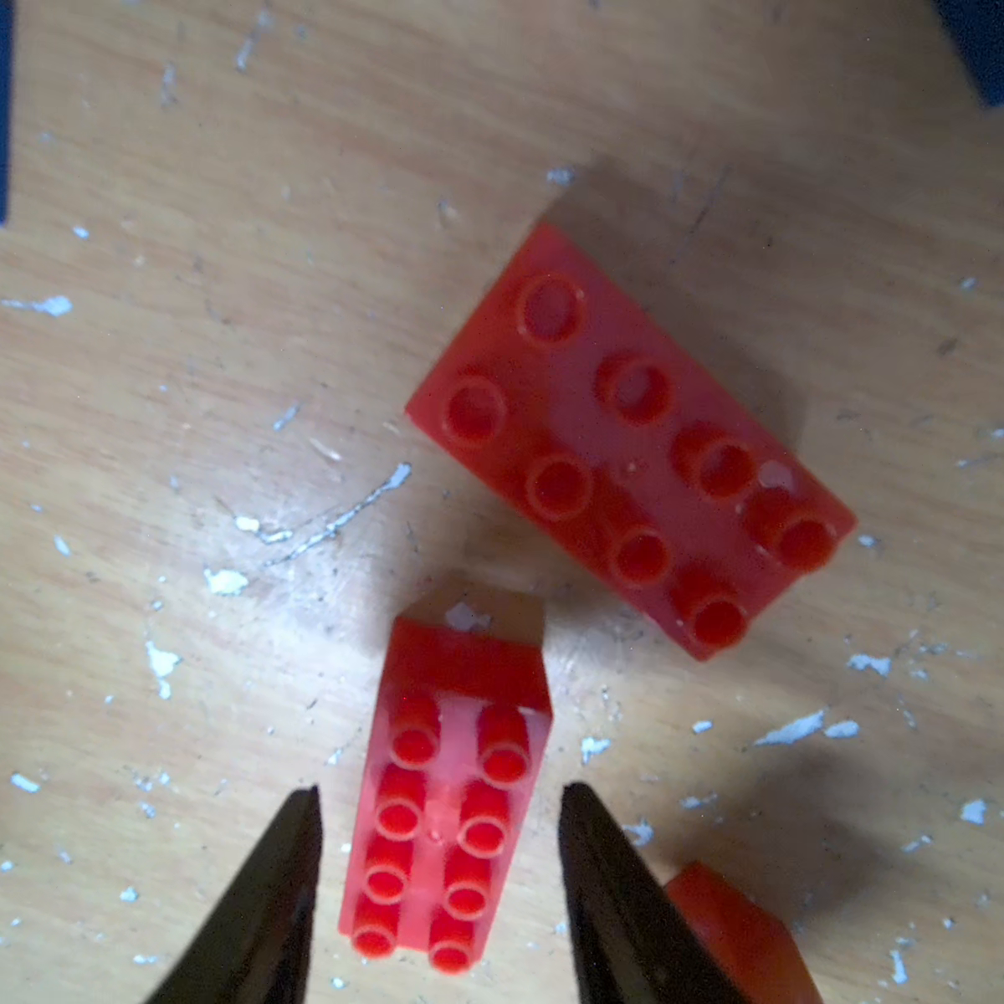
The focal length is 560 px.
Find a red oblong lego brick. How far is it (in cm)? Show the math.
Pixel: (447, 809)
Opposite edges: (415, 951), (480, 633)
Apparent span = sqrt((480 - 415)^2 + (951 - 633)^2) = 325 px
Physical span: about 6.3 cm
Depth = focal length * physical span / apparent span = 560 * 6.3 / 325 = 10.9 cm
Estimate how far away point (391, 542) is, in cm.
11.0
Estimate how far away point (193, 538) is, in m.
0.113
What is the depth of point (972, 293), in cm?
9.0
